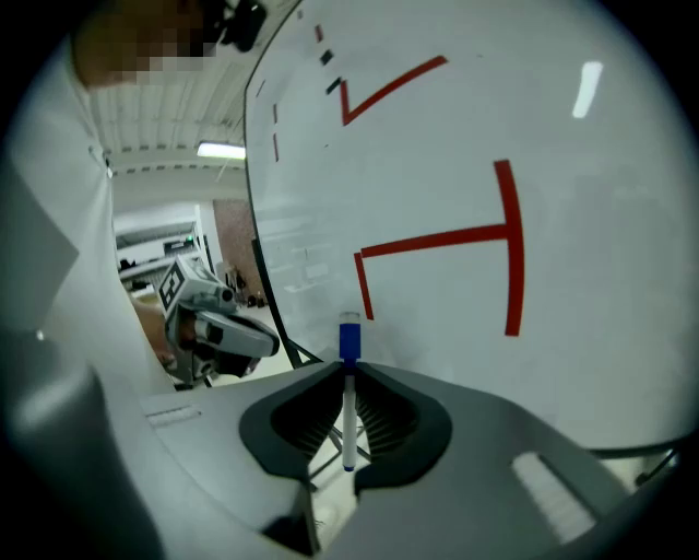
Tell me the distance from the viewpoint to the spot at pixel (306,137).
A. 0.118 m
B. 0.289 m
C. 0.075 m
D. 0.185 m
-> D
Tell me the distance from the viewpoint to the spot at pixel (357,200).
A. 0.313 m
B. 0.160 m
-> B
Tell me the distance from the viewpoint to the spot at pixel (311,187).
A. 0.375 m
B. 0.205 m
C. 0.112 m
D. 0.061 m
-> B
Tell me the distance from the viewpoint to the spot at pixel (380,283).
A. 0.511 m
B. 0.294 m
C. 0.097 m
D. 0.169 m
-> D
